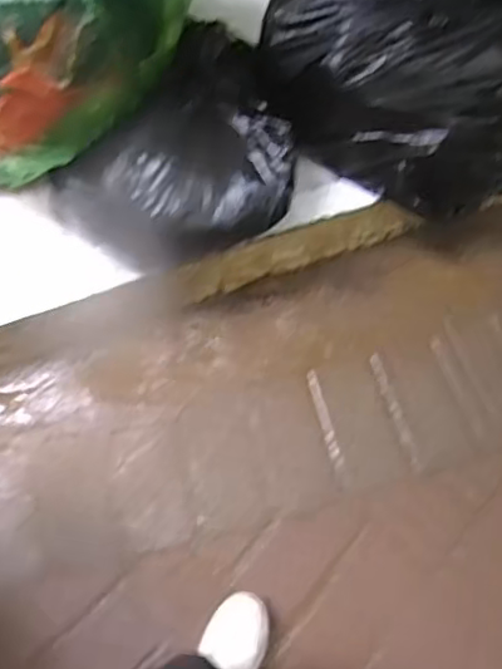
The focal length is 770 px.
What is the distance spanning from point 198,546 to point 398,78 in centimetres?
78.3

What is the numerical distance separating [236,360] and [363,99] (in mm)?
484

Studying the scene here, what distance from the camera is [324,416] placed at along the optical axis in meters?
1.291

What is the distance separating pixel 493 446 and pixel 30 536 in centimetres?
75.2

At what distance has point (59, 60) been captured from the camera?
2.998 ft

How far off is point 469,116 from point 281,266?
0.408m

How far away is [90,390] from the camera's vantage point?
1305 mm

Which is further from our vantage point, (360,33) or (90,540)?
(90,540)

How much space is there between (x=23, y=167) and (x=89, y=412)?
0.439 meters

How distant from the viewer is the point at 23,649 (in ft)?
3.925

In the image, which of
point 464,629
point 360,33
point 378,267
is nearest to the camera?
point 360,33

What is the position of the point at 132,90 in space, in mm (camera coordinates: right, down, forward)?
(-166, -341, 1052)

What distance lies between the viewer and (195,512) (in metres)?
1.263

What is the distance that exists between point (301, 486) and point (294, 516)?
4.8 cm

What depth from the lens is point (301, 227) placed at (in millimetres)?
1220

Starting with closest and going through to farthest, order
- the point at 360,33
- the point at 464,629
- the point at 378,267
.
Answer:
the point at 360,33 → the point at 464,629 → the point at 378,267

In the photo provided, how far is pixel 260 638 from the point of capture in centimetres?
112.1

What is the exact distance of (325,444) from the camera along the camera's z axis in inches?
50.43

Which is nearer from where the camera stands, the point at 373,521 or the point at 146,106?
the point at 146,106

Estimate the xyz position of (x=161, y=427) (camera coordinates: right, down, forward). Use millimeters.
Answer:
(-149, 153, 1288)

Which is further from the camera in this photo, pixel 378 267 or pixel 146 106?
pixel 378 267

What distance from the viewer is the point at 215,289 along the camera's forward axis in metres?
1.323

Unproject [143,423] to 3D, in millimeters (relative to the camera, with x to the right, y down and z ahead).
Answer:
(-178, 147, 1288)
